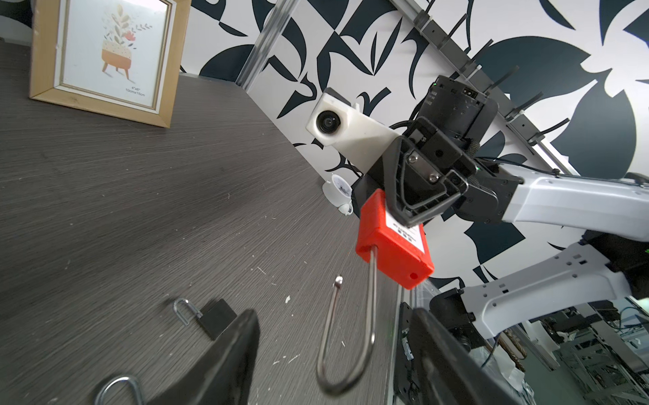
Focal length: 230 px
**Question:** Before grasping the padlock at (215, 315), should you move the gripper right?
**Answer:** no

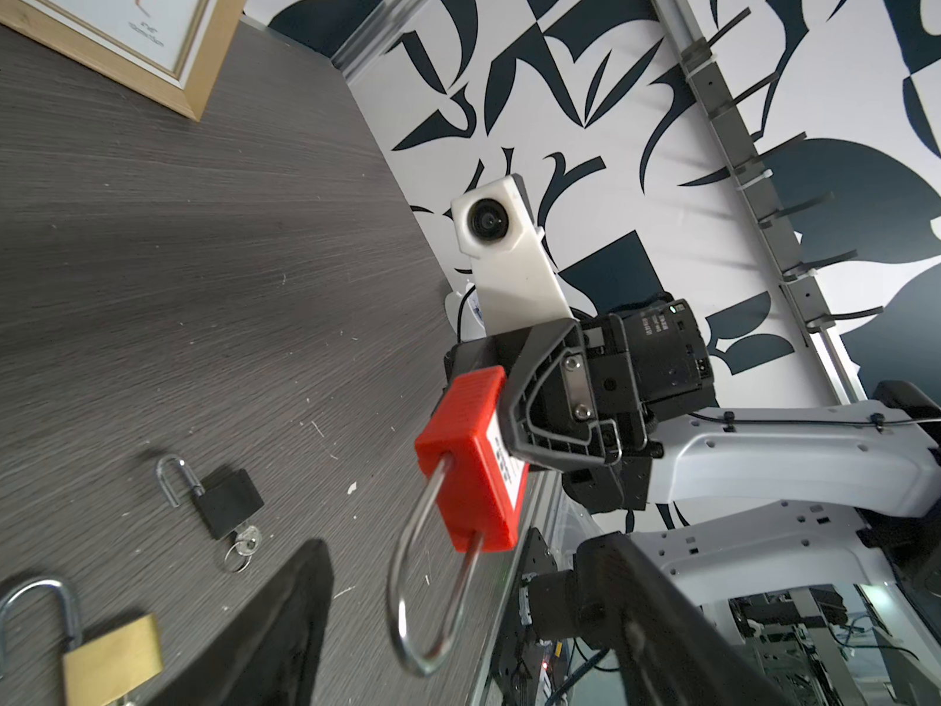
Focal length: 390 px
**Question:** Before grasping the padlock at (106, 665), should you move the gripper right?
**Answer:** no

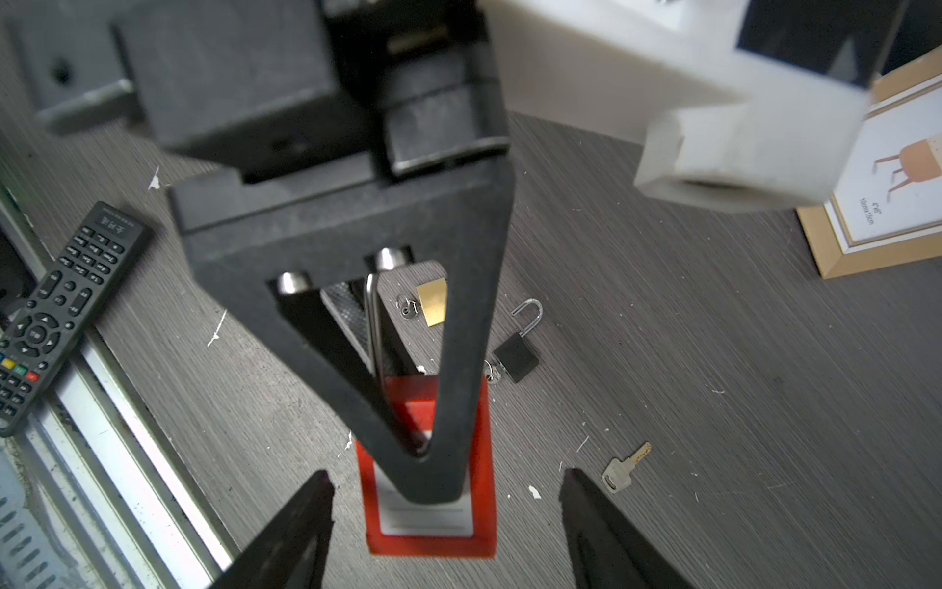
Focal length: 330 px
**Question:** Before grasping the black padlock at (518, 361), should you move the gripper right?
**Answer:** yes

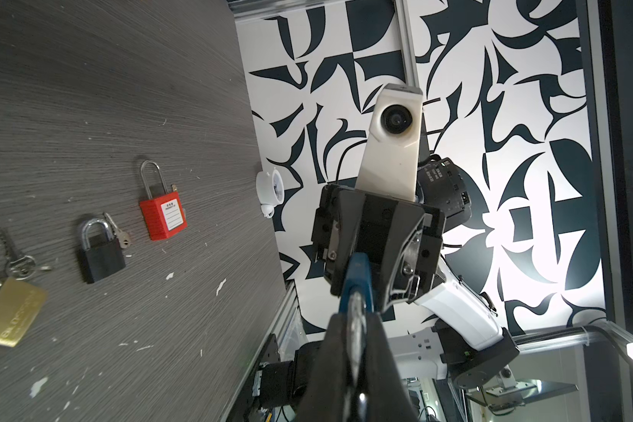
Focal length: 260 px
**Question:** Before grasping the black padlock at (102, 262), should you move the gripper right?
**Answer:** no

